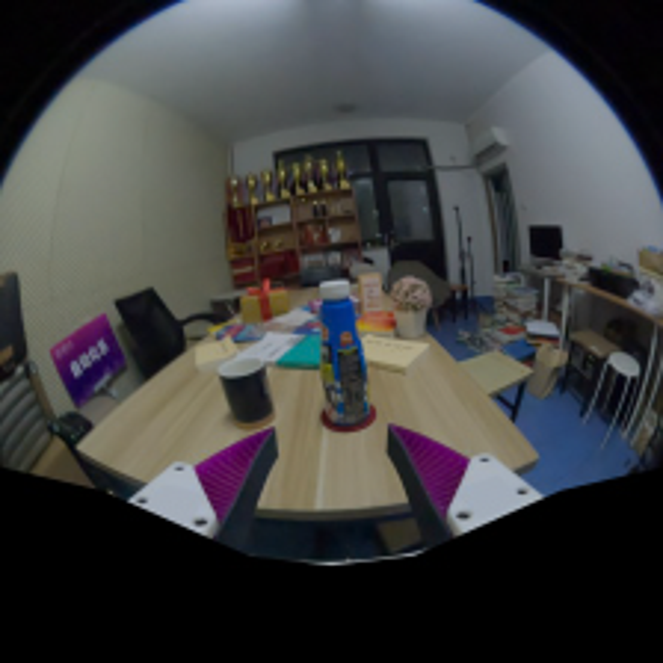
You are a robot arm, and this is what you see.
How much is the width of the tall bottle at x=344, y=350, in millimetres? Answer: 56 mm
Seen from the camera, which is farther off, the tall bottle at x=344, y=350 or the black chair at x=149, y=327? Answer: the black chair
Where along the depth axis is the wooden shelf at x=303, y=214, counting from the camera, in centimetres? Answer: 327.2 cm
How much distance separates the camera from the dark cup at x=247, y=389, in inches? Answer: 14.7 in
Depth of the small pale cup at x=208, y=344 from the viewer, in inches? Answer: 32.1 in
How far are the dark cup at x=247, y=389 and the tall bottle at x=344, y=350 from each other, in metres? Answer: 0.162 m
